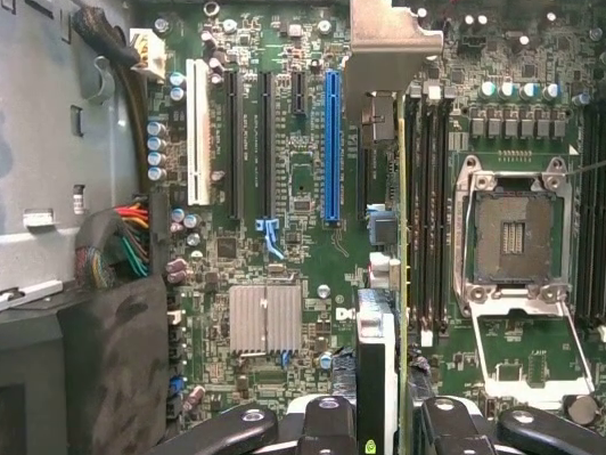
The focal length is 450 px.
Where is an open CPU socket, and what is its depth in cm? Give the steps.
Pixel: (513, 234)
Edges: (455, 288), (568, 276)
Apparent size = √((568 − 455)² + (288 − 276)²) = 114 px
Real size ≈ 7.5 cm
Depth = focal length × real size / apparent size = 450 × 7.5 / 114 = 29.6 cm
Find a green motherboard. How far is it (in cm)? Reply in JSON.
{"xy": [300, 250], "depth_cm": 28.6}
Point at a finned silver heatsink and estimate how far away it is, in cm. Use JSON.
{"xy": [264, 317], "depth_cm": 28.5}
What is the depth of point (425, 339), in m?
0.275
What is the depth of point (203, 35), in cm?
26.6
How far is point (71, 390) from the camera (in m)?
0.175
